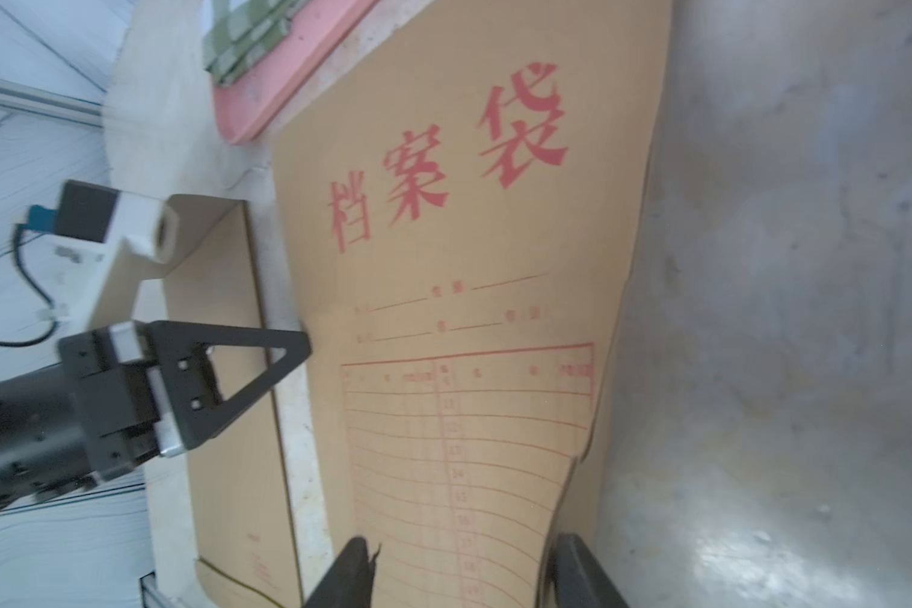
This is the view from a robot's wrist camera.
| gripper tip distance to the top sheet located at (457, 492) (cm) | 9 |
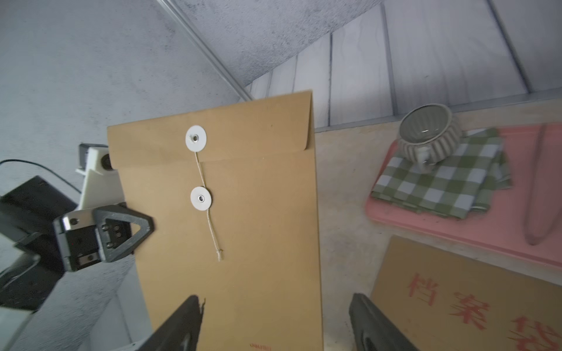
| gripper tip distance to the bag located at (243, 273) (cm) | 13 |
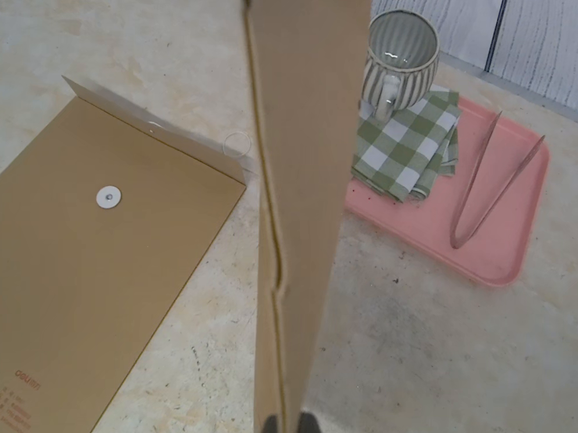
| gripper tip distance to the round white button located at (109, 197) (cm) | 38 |
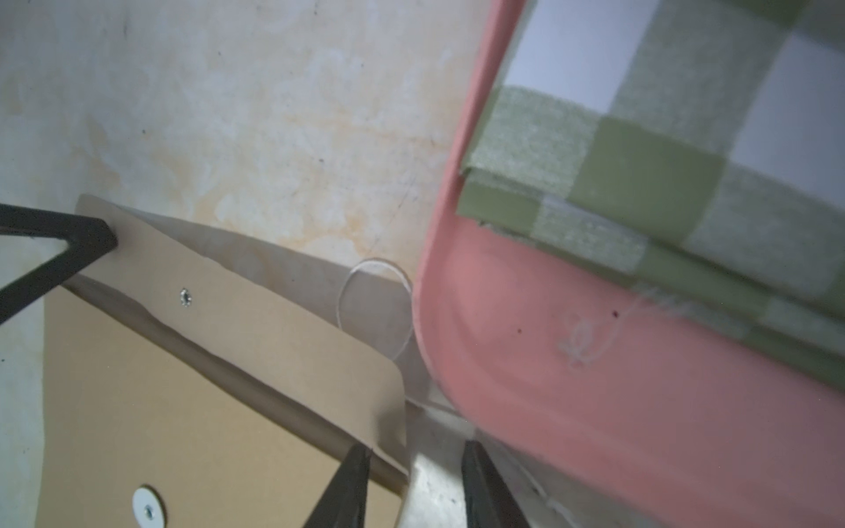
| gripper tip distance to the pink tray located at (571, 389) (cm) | 5 |
